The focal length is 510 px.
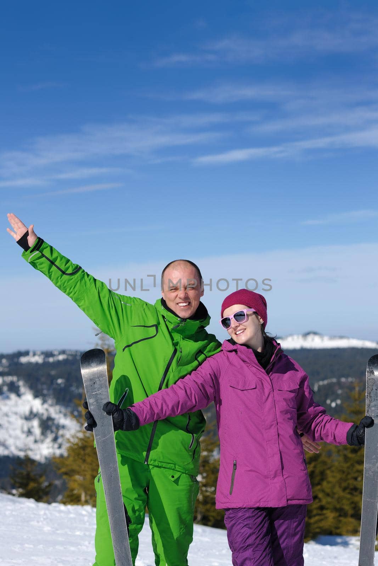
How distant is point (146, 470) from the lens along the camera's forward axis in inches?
123

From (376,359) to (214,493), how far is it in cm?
1919

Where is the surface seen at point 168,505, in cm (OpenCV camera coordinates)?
(-13, 134, 309)

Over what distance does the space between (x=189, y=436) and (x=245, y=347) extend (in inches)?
27.9

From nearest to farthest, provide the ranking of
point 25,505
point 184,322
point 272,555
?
point 272,555 < point 184,322 < point 25,505

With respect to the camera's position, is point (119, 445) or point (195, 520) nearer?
point (119, 445)

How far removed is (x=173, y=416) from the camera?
116 inches

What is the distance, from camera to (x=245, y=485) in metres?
2.71

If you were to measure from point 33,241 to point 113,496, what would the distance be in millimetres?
1645

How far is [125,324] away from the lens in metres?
3.28

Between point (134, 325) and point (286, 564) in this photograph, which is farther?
point (134, 325)

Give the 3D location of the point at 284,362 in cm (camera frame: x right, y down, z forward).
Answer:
(55, 46, 299)

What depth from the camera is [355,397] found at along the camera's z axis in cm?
2256

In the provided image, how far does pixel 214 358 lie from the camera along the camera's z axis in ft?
9.90

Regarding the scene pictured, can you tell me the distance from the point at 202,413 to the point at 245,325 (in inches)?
27.6

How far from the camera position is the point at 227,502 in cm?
274

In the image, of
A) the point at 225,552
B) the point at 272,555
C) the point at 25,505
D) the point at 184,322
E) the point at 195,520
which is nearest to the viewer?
the point at 272,555

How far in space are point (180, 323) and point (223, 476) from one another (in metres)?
0.91

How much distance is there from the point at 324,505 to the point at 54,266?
22.6m

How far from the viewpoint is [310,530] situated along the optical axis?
20969 mm

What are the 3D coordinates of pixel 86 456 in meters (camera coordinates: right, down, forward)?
(-4.08, 6.90, 20.44)

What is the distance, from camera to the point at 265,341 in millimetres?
3012

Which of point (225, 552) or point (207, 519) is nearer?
point (225, 552)
